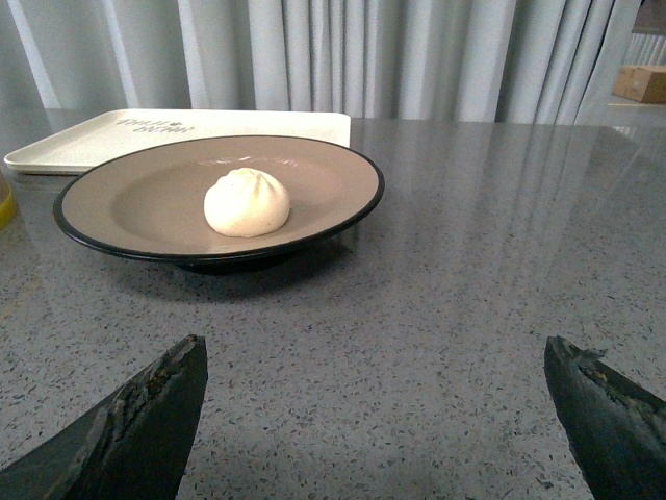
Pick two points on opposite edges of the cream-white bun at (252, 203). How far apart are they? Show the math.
Real span ≈ 5.8 cm
Endpoints: (204, 203), (289, 203)
Span in pixels = 289 - 204 = 85 px
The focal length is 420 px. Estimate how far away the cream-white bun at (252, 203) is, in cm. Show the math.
Depth = focal length * real span / span in pixels = 420 * 5.8 / 85 = 28.7 cm
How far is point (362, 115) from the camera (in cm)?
68.3
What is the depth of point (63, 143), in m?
0.528
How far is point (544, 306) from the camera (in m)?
0.250
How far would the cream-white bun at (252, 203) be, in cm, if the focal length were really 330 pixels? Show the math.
Depth = focal length * real span / span in pixels = 330 * 5.8 / 85 = 22.5 cm
